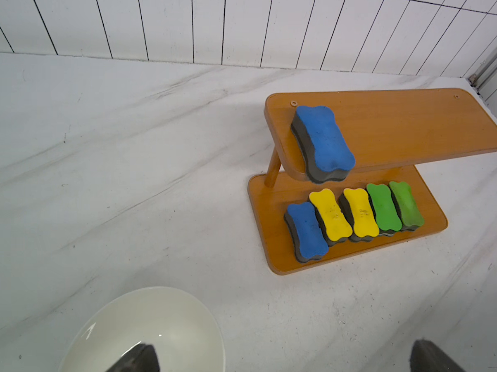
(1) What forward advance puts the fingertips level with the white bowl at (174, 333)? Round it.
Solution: Approx. 12 centimeters
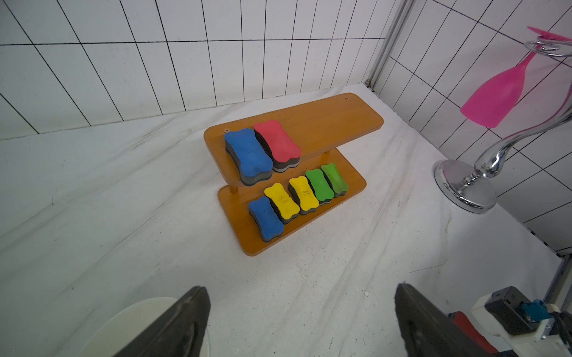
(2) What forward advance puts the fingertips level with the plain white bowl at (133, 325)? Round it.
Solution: Approx. 6 centimeters
